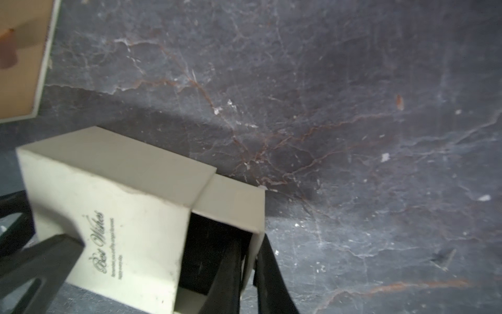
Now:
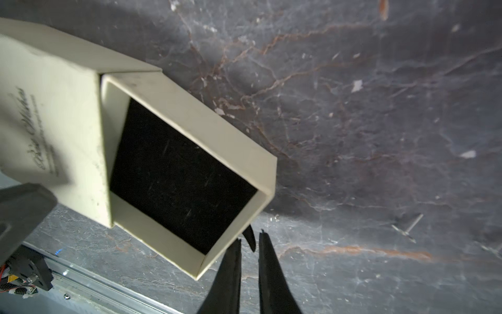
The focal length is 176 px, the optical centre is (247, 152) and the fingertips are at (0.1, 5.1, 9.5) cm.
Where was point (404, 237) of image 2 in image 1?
[442, 269]
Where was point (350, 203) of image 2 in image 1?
[390, 248]
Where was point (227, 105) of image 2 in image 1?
[269, 182]
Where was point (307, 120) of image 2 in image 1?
[344, 186]
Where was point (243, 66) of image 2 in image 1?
[283, 151]
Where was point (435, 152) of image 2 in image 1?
[457, 199]
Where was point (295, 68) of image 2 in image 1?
[331, 149]
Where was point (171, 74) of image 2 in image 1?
[215, 163]
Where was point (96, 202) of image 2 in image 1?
[161, 300]
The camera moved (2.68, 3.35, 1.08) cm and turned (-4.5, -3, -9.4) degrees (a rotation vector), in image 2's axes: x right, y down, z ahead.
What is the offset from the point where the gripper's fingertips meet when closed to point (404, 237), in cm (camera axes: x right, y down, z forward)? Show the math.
In image 1: (442, 269)
Lens distortion: small
With the camera's turn undone = (442, 269) rotated by (4.5, 3, 9.4) degrees = (431, 286)
Parallax in y = 286 - 237 = 49 px
Pixels from centre = 286 - 152 = 134 px
Depth = (focal length * move down - pixels from centre * move ahead) / parallax = (176 * 3.35 - 134 * 1.08) / 49 = (589.6 - 144.72) / 49 = 444.88 / 49 = 9.1 cm
Right of the camera ~ 8.2 cm
Down from the camera ~ 4.1 cm
Offset = (right, down, depth) - fingertips = (8.2, 4.1, 9.1) - (0.1, 5.1, 9.5) = (8.1, -1.0, -0.4) cm
Between the fingers? no
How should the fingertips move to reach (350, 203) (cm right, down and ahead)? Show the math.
In image 1: (390, 248)
Lens distortion: small
With the camera's turn undone = (390, 248) rotated by (4.5, 3, 9.4) degrees = (382, 257)
Parallax in y = 257 - 203 = 54 px
Pixels from centre = 257 - 152 = 105 px
Depth = (focal length * move down - pixels from centre * move ahead) / parallax = (176 * 3.35 - 105 * 1.08) / 54 = (589.6 - 113.4) / 54 = 476.2 / 54 = 8.8 cm
Right of the camera ~ 5.2 cm
Down from the camera ~ 2.4 cm
Offset = (right, down, depth) - fingertips = (5.2, 2.4, 8.8) - (0.1, 5.1, 9.5) = (5.1, -2.7, -0.7) cm
Between the fingers? no
